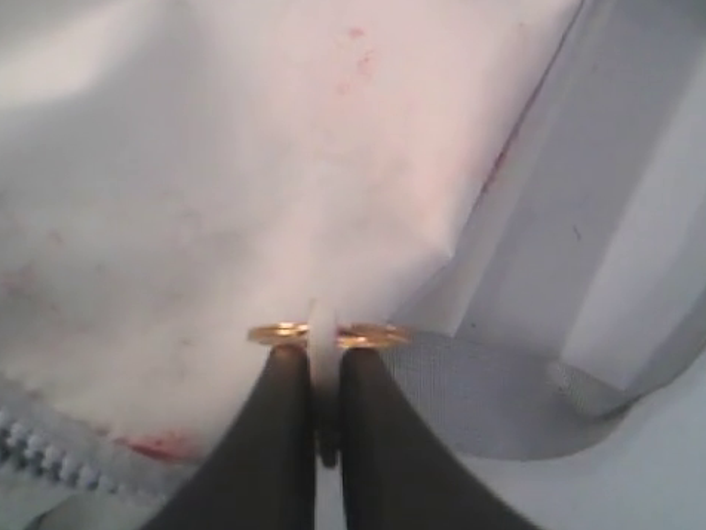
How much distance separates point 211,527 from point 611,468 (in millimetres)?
227

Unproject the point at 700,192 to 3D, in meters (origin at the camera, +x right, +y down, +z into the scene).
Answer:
(0.134, -0.029, 0.293)

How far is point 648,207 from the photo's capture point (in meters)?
0.291

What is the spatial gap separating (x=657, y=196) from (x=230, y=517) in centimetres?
25.9

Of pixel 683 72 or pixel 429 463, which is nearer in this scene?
pixel 429 463

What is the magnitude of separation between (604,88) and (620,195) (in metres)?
0.045

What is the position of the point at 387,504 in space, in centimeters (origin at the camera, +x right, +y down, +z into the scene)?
(0.3, 2.4, 7.6)

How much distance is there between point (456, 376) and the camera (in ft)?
0.891

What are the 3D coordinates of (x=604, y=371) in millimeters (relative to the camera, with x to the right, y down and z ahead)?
(91, 38, 276)

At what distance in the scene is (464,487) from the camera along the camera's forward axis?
0.261 ft

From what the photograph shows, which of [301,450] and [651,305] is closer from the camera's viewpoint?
[301,450]

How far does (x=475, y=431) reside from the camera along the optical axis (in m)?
0.268

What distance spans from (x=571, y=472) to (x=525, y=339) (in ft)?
0.157

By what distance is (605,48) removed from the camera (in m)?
0.304

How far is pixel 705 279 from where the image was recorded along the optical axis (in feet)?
0.936

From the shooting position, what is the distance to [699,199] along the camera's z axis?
29.3 cm

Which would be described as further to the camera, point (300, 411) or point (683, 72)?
point (683, 72)

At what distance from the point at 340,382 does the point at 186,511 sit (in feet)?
0.112

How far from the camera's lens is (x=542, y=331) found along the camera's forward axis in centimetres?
27.8

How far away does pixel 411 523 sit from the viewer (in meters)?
0.072
